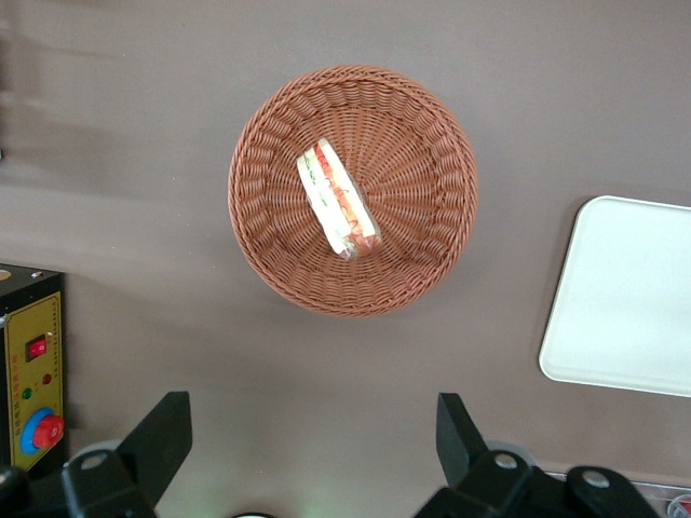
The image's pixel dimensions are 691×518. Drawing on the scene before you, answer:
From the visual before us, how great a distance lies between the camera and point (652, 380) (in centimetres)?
60.4

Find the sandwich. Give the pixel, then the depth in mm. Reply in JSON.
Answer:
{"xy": [336, 200], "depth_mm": 452}

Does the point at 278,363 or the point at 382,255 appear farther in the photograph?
the point at 278,363

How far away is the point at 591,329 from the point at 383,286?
0.30 m

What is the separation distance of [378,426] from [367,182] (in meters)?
0.36

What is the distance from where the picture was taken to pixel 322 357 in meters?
0.60

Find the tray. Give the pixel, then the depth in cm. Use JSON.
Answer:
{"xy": [627, 297], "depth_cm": 57.4}

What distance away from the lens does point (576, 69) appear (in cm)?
50.6

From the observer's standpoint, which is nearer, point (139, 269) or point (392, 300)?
point (392, 300)

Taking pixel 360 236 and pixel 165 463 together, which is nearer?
pixel 165 463

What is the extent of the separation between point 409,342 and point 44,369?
491mm

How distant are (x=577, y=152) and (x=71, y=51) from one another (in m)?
0.64

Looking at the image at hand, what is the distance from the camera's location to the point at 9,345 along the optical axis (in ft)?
1.58

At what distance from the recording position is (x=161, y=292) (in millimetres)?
578

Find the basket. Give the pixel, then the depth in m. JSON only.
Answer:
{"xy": [433, 131], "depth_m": 0.490}

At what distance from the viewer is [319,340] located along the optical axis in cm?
59.4

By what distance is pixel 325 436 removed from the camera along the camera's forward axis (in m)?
0.63

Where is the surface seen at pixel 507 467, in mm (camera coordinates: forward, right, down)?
(100, 39, 49)

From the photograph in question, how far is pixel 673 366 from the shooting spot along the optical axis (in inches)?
23.52

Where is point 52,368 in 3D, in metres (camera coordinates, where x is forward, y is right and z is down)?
(0.567, -0.403, 0.142)
